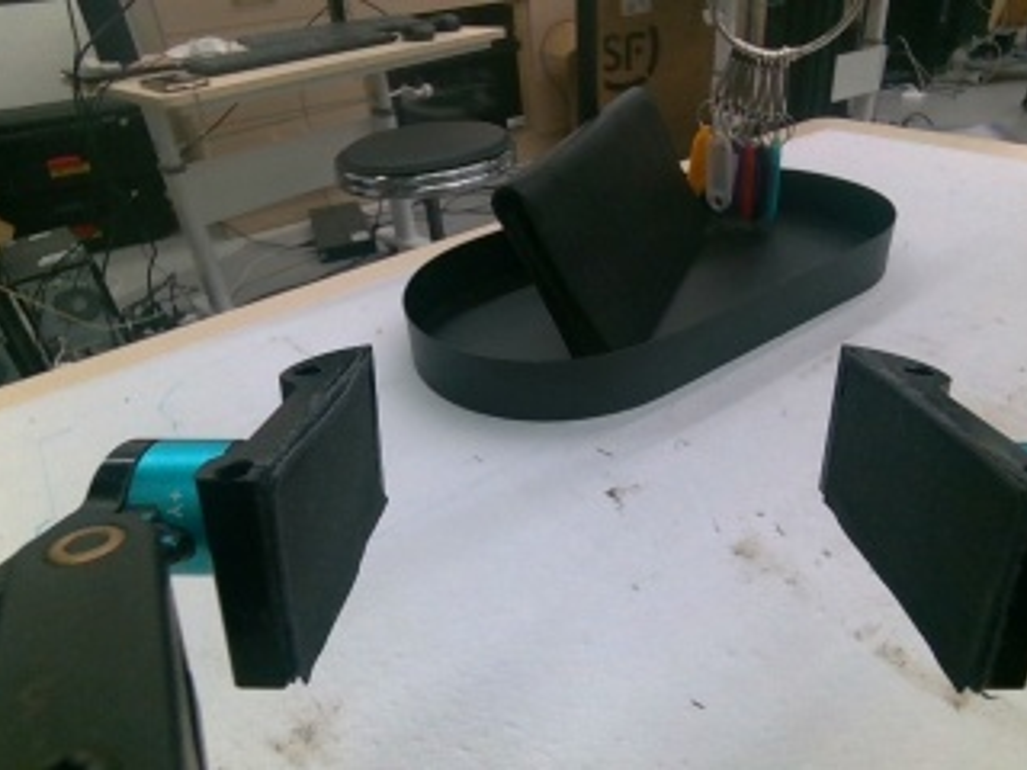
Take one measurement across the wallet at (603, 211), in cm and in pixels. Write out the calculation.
Physical size ≈ 9.8 cm
Edges: (565, 142), (662, 316)
Size in pixels = √((662 − 565)² + (316 − 142)²) = 199 px
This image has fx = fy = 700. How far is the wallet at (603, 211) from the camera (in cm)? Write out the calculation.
Depth = focal length × physical size / size in pixels = 700 × 9.8 / 199 = 34.5 cm
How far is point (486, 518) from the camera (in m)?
0.247
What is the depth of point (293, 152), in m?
1.729
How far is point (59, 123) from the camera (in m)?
2.170
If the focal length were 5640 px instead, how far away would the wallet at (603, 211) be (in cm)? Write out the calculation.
Depth = focal length × physical size / size in pixels = 5640 × 9.8 / 199 = 277.7 cm
